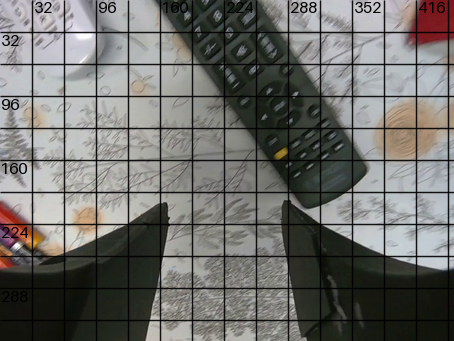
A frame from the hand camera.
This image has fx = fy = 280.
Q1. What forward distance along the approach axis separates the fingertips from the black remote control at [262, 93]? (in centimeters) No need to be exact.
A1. 6

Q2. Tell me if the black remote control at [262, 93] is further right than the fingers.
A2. yes

